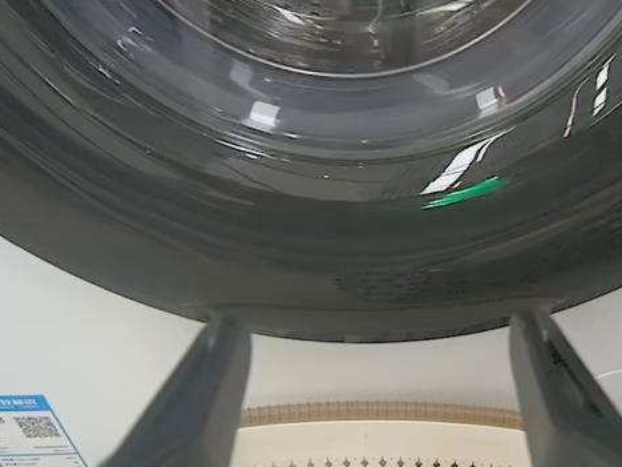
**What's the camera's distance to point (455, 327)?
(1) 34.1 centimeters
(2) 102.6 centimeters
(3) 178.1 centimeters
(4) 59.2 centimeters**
(1) 34.1 centimeters

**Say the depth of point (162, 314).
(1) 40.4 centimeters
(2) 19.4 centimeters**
(1) 40.4 centimeters

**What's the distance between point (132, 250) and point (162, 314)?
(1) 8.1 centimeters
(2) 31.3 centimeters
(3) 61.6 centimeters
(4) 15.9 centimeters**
(1) 8.1 centimeters

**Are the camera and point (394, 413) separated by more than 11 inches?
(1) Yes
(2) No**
(1) Yes

